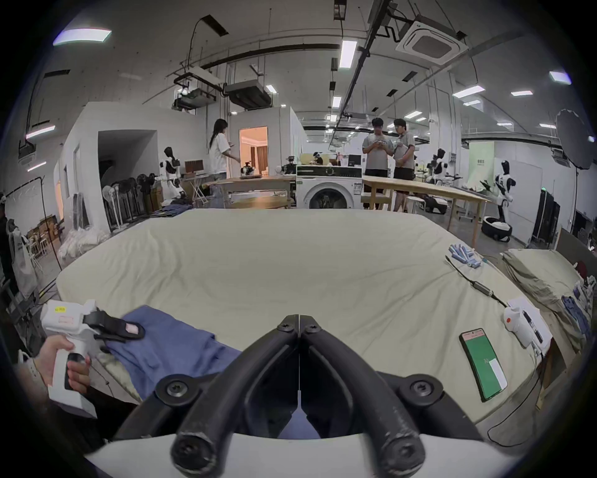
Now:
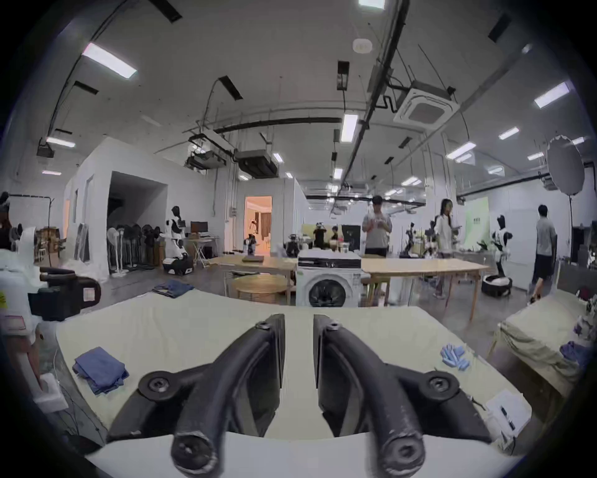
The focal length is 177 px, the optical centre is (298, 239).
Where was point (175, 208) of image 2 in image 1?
[168, 149]
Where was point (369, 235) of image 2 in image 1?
[370, 156]
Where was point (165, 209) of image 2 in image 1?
[157, 154]
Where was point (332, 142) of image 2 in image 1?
[330, 71]
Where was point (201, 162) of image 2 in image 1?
[189, 102]
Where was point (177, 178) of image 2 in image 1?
[166, 122]
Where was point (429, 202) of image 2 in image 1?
[433, 139]
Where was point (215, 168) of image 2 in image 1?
[205, 105]
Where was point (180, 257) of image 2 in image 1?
[178, 196]
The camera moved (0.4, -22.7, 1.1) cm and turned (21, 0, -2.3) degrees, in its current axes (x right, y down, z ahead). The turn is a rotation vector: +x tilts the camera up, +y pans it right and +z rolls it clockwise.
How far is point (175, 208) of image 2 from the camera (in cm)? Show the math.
Same point in image 1: (168, 149)
Lens distortion: too large to triangulate
Depth by eye: about 335.5 cm
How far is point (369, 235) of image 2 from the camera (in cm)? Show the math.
Same point in image 1: (370, 156)
Lens distortion: too large to triangulate
Depth by eye: about 279.8 cm
